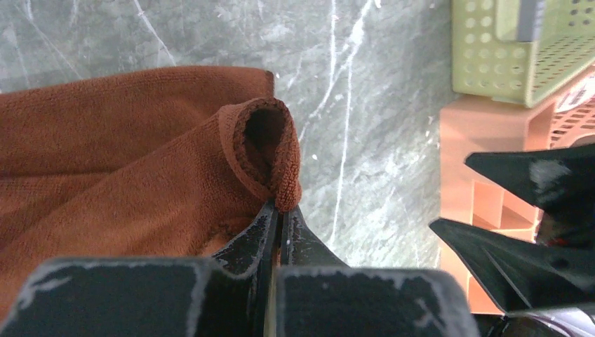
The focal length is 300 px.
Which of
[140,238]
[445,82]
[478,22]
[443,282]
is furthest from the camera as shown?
[445,82]

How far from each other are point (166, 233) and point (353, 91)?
0.188m

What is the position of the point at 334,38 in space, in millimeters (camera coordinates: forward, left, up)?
(236, -29, 103)

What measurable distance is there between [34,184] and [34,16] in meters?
0.078

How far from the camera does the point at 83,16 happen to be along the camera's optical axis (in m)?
0.148

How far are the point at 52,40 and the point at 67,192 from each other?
0.241 ft

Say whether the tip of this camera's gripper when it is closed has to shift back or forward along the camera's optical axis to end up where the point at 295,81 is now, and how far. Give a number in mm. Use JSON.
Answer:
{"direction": "forward", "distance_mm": 77}

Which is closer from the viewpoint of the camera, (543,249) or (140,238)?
(140,238)

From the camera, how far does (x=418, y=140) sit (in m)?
0.336

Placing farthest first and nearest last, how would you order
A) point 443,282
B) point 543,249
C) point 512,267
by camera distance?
point 512,267 > point 543,249 > point 443,282

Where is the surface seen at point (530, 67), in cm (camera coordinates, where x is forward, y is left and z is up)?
(26.3, -20.5, 9.0)

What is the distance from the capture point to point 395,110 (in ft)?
0.984

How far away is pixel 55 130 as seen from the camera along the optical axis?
144 millimetres

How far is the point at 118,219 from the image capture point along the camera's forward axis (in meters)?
0.145

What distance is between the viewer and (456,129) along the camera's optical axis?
0.337 metres

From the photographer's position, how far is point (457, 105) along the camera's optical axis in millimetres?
339

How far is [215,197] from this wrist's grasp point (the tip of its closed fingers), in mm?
37

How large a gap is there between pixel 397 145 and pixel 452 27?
0.137m

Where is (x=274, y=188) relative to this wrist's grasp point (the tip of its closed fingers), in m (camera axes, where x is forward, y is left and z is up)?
(-0.023, 0.003, 0.010)

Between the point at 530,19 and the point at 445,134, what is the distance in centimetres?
13.4

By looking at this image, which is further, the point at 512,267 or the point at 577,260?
the point at 512,267

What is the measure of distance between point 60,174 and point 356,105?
0.216 m

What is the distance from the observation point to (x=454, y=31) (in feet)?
1.028

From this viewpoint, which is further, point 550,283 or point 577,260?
point 550,283

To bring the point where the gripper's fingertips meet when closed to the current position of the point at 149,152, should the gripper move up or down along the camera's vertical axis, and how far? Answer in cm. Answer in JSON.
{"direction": "up", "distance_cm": 2.8}

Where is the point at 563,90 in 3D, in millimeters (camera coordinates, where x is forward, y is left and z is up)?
(313, -279, 83)

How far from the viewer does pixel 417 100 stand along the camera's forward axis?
31.6 cm
